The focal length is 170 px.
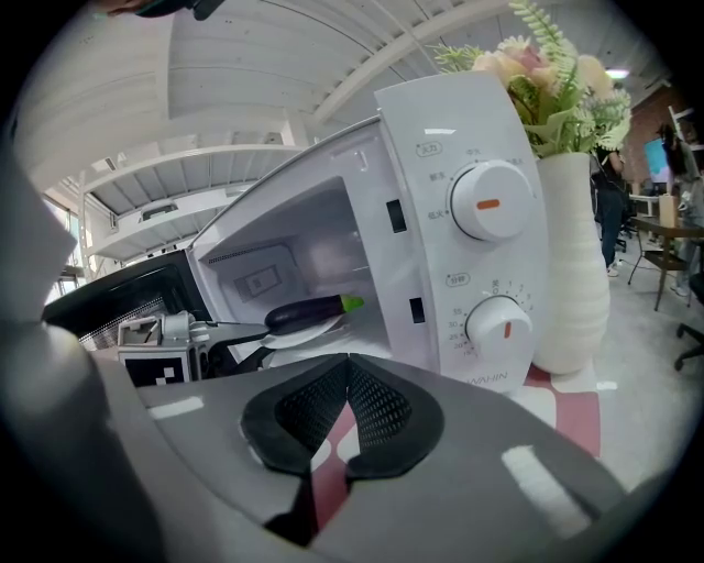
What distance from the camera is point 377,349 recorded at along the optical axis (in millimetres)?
172

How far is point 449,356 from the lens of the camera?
3.96 inches

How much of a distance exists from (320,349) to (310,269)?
0.31 meters

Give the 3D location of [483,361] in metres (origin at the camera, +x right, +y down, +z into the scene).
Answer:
(0.092, 0.060, 0.090)

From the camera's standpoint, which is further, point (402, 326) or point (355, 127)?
point (402, 326)

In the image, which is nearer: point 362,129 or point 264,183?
point 362,129

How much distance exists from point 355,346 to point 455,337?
123 millimetres

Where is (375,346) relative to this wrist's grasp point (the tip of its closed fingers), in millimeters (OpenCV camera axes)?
(34, 28, 70)

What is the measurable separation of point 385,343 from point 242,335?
0.16 meters

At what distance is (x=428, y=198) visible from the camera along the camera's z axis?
7.7cm

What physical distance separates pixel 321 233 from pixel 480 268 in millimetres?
399

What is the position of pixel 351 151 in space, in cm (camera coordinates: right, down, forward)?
(0.0, -9.2, 10.7)

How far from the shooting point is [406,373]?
0.07 metres

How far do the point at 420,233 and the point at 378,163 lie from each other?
6.2 cm

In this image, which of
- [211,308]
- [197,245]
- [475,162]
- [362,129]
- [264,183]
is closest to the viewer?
[475,162]

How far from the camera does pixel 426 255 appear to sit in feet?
0.29

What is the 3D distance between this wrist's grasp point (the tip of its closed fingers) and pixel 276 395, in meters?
0.06

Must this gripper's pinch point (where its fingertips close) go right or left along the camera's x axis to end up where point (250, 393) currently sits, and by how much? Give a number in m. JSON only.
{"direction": "left", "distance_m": 0.035}

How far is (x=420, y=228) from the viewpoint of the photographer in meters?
0.09

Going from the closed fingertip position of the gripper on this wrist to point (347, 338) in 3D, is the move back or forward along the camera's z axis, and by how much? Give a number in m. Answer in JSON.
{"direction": "forward", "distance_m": 0.100}

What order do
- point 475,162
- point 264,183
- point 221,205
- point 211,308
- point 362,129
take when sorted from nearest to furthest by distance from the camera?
1. point 475,162
2. point 362,129
3. point 264,183
4. point 211,308
5. point 221,205

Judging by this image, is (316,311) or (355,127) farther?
(316,311)

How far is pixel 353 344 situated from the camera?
0.636 feet

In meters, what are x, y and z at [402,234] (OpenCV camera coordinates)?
(0.037, -0.029, 0.115)

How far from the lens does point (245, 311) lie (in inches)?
11.93

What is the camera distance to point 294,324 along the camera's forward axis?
0.21 meters

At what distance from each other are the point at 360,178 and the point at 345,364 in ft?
0.42
